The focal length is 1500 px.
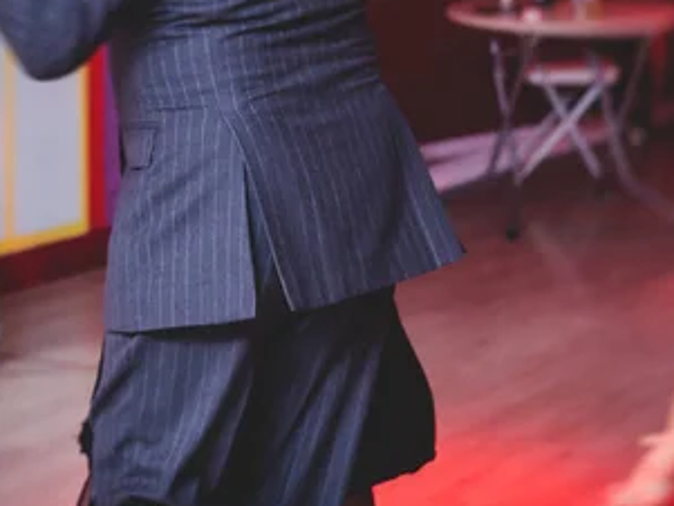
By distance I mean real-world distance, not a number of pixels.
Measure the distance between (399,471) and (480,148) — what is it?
17.4 ft

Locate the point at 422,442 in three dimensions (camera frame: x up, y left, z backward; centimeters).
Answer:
(-27, -12, -216)

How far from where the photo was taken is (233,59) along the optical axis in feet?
5.76

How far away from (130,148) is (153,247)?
126 millimetres

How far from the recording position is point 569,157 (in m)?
7.36

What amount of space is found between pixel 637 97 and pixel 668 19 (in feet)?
8.67

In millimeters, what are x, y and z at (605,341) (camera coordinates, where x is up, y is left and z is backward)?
(-270, -821, -4586)

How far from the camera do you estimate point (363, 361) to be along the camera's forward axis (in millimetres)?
2021

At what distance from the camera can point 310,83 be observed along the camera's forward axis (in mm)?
1824

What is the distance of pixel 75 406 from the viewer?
12.8 feet

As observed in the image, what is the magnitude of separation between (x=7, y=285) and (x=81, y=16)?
3397 millimetres

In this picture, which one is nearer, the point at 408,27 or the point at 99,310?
the point at 99,310

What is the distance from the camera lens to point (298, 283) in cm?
181

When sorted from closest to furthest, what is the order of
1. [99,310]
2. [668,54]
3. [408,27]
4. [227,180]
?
[227,180] → [99,310] → [408,27] → [668,54]

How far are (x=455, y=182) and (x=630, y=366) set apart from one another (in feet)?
7.84

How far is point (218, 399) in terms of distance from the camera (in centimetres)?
184

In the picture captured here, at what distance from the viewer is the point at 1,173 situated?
4772 mm

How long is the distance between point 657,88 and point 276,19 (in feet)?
23.4

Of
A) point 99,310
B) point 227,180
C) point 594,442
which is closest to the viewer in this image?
point 227,180

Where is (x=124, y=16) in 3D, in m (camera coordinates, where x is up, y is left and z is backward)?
(0.27, 0.24, -1.72)

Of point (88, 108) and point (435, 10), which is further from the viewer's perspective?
point (435, 10)

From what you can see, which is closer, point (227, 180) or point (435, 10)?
point (227, 180)

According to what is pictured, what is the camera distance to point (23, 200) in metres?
4.88
